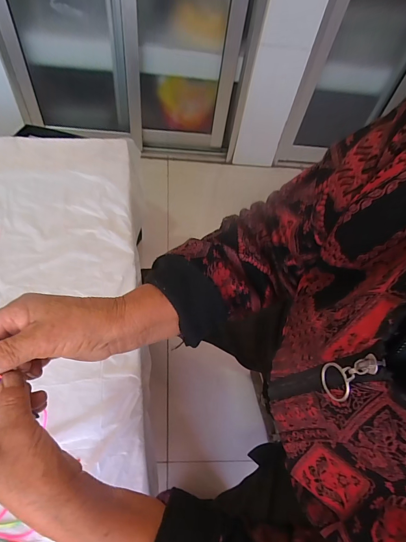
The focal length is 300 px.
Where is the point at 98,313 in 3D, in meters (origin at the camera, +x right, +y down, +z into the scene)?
(-0.087, 0.038, 0.241)

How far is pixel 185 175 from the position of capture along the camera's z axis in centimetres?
147.2

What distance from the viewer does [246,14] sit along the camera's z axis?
132.4 cm

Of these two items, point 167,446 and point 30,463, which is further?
point 167,446

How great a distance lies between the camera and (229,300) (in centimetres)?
30.5

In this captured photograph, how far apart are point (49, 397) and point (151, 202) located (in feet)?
3.14

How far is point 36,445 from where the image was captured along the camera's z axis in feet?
0.60

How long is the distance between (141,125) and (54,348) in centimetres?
135.0

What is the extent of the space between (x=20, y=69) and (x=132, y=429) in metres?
1.38

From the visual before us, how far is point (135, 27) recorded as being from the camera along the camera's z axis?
1240mm

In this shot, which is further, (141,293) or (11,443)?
(141,293)

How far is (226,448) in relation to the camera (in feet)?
2.59

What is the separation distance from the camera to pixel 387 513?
0.509 feet

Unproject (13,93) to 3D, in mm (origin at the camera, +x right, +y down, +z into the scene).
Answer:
(-718, -622, 1275)

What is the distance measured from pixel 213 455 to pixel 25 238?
0.71 metres

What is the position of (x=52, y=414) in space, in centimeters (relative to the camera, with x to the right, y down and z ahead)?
(-19.4, 18.6, 34.6)

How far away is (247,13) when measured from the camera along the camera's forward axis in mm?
1320

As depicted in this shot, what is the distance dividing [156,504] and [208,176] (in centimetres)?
141.3

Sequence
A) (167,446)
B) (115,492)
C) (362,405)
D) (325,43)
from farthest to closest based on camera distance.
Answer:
(325,43) > (167,446) > (115,492) > (362,405)

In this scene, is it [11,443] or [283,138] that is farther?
[283,138]

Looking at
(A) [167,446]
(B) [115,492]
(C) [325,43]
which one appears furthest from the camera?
(C) [325,43]

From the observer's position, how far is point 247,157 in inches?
63.37

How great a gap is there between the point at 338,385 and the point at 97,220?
508mm
